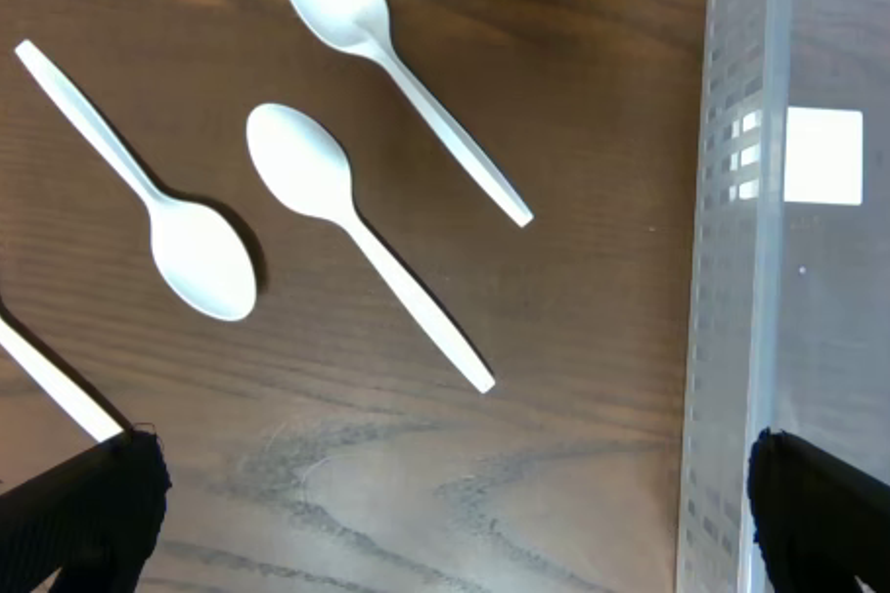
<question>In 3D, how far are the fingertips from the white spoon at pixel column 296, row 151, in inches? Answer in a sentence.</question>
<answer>The distance from the fingertips to the white spoon at pixel column 296, row 151 is 8.8 in.</answer>
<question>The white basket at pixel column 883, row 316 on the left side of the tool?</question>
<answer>no</answer>
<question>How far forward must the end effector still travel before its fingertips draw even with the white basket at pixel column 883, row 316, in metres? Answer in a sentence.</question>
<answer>The approach-axis offset between the TCP and the white basket at pixel column 883, row 316 is 0.182 m.</answer>
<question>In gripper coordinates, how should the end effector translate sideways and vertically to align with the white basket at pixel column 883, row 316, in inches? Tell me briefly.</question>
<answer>Go 8.1 in right and 3.6 in down.</answer>
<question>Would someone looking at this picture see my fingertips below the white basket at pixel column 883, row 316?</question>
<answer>Yes.</answer>
